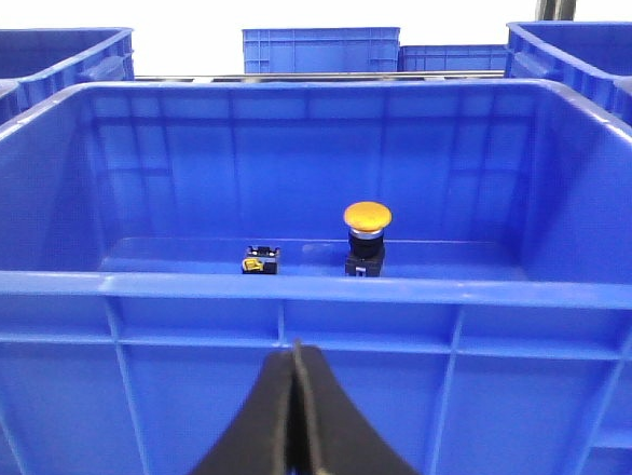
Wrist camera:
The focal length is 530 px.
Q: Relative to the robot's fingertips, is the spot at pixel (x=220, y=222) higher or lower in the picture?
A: Higher.
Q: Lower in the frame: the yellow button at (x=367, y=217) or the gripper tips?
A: The gripper tips.
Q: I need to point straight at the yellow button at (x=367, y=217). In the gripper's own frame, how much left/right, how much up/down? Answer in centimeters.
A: Right 6.3 cm, down 6.1 cm.
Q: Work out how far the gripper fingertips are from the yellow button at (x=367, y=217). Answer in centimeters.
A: Approx. 32.8 cm.
